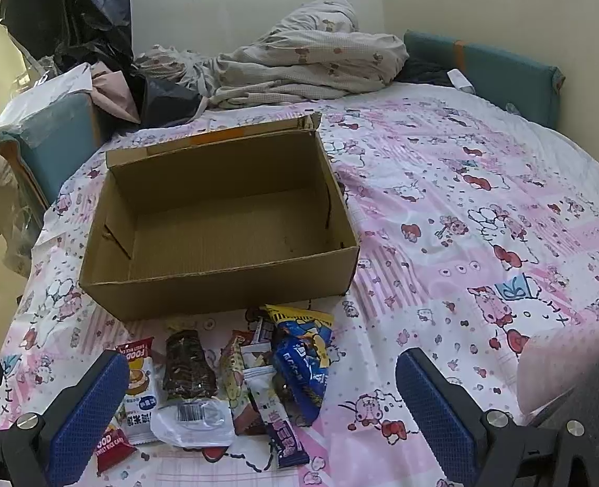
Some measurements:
From the lens, point [324, 190] is about 393 mm away.
The picture puts point [139, 246] at a depth of 418 mm.
Point [497, 394] is at a depth of 238 mm.
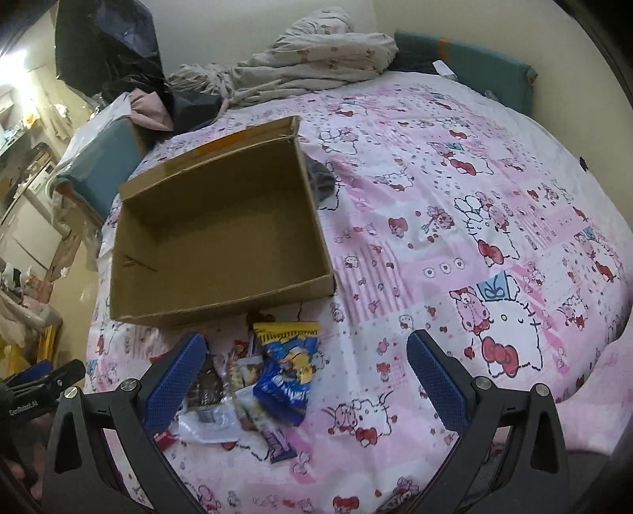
From the lens, point [239, 109] is about 827 mm away.
The picture puts point [328, 454] at a depth of 188 mm.
Point [477, 308] is at a depth of 231 mm.
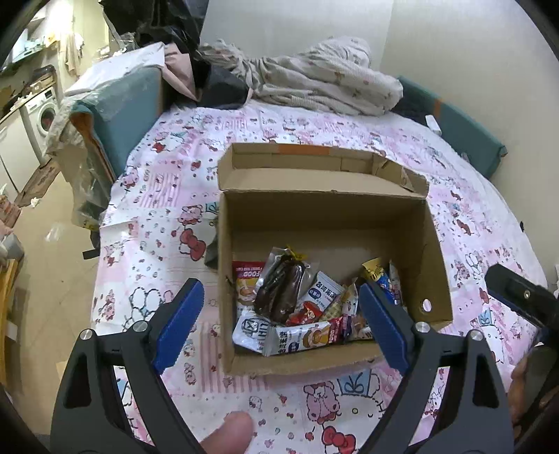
From the lens, point [130, 166] is about 412 mm away.
The picture puts point [409, 154] at a depth of 640 mm.
Point [391, 70] is at a depth of 1217 mm.
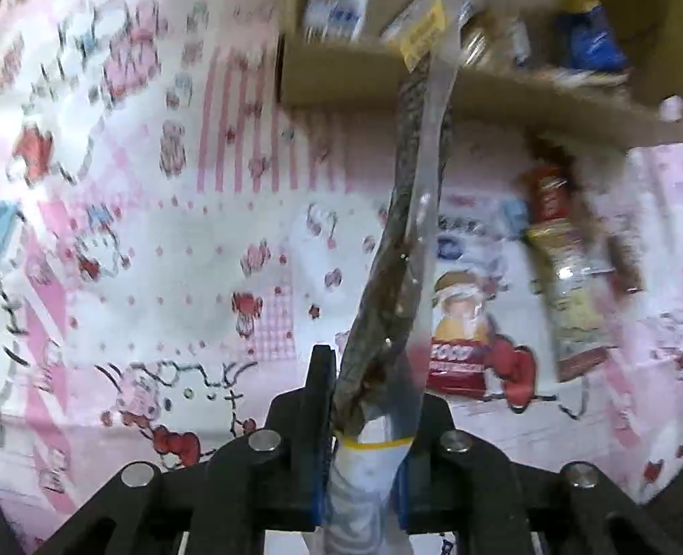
From the lens, point [365, 154] is about 239 mm away.
The picture puts point [300, 59] at a depth of 163 mm.
Point [385, 392] is at a depth of 71 mm.
